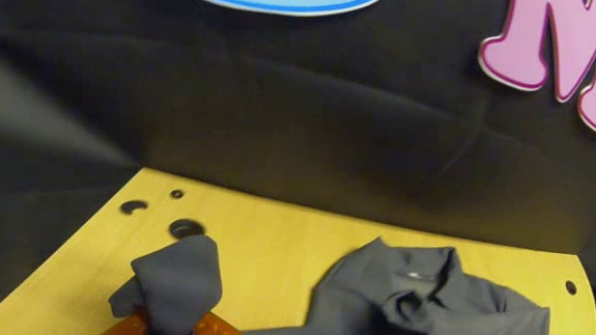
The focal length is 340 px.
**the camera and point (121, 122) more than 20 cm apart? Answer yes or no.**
Yes

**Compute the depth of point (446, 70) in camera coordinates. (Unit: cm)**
35.9 cm

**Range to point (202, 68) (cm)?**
37.9 cm

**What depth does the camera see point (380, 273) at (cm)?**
44.7 cm

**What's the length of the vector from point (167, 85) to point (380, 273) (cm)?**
41.4 cm

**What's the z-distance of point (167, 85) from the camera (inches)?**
15.6 in

